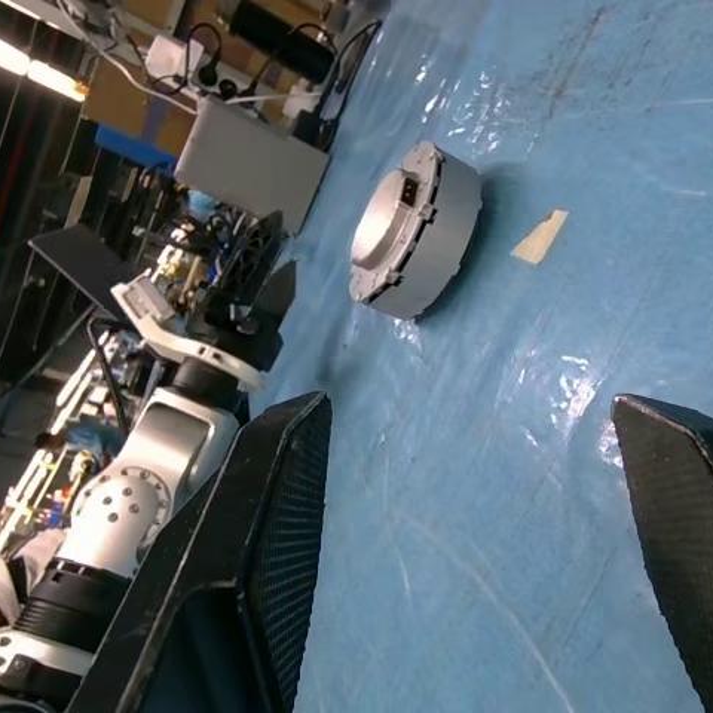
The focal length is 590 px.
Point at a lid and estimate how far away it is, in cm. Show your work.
Location: (386, 223)
Edges: (380, 310), (450, 154)
Span in the image = √((450 − 380)² + (310 − 154)²) = 171 px
Actual span ≈ 8.5 cm
Depth = focal length × actual span ÷ span in the image = 590 × 8.5 ÷ 171 = 29.3 cm
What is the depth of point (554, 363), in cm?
21.5
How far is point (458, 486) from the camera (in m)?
0.240
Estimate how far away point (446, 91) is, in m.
0.447
